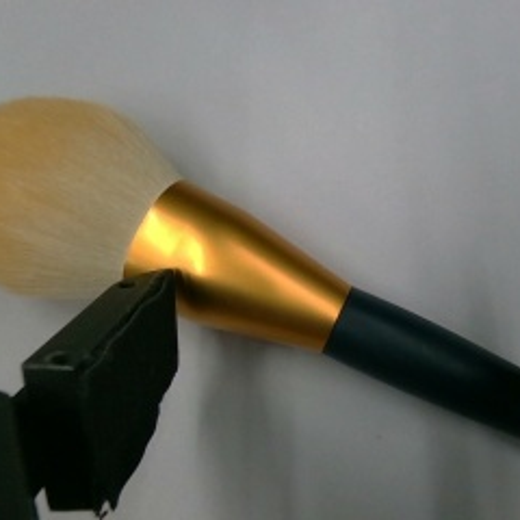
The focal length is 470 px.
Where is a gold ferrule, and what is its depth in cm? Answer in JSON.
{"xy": [256, 289], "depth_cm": 10.5}
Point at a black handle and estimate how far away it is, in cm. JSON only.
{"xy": [388, 341], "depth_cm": 10.6}
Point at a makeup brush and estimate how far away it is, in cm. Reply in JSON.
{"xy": [72, 211], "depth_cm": 10.3}
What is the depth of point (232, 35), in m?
0.143
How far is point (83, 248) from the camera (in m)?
0.104
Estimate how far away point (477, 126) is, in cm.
13.5
